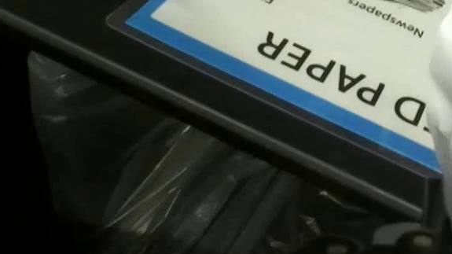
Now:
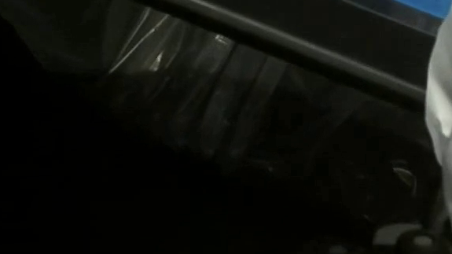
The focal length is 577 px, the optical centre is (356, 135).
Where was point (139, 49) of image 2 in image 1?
[137, 209]
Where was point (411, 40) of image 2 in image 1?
[377, 163]
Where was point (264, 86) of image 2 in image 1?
out of view
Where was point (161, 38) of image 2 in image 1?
[155, 203]
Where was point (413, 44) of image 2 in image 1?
[378, 165]
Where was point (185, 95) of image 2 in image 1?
out of view
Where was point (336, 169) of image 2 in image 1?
out of view
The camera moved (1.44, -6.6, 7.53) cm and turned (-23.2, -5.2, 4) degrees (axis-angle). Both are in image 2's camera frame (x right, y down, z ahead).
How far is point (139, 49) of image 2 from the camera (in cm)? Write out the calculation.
Match in image 1: (137, 209)
Lens distortion: small
Without the rotation = (137, 209) rotated by (23.2, 5.2, -4) degrees = (188, -14)
Disparity in y = -14 − 49 = -63 px
Pixels from centre = -14 − 135 = -149 px
Depth = (focal length × move down − pixels from centre × move ahead) / disparity = (577 × (-6.6) − (-149) × 7.53) / (-63) = (-3808.2 − (-1121.97)) / (-63) = -2686.23 / (-63) = 42.6 cm
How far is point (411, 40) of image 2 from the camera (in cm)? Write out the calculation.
Match in image 1: (377, 163)
Lens distortion: small
Without the rotation = (377, 163) rotated by (23.2, 5.2, -4) degrees = (427, -84)
Disparity in y = -84 − 40 = -124 px
Pixels from centre = -84 − 135 = -219 px
Depth = (focal length × move down − pixels from centre × move ahead) / disparity = (577 × (-6.6) − (-219) × 7.53) / (-124) = (-3808.2 − (-1649.07)) / (-124) = -2159.13 / (-124) = 17.4 cm
